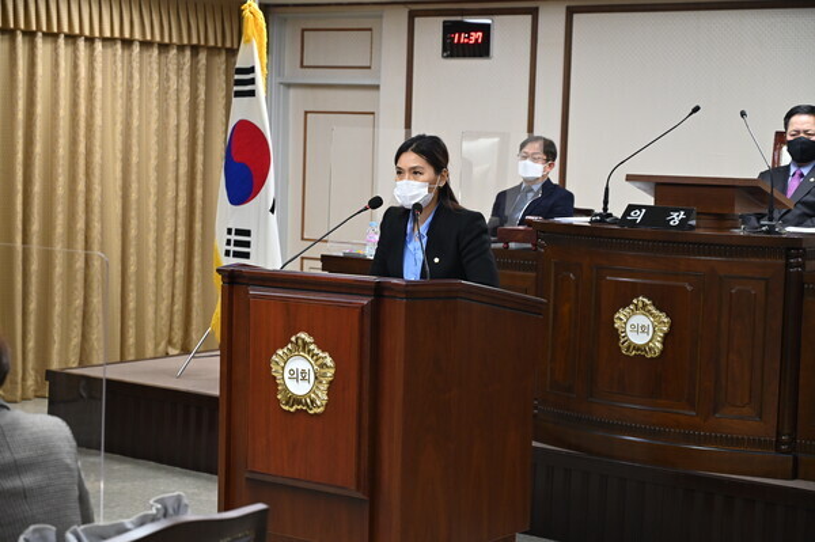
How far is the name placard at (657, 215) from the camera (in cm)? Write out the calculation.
Endpoints: (621, 215), (695, 218)
Physical span ≈ 28.9 cm
Apparent span = √((695 - 621)² + (218 - 215)²) = 74 px
Focal length ≈ 1580 px
Depth = focal length · physical span / apparent span = 1580 · 28.9 / 74 = 617.1 cm
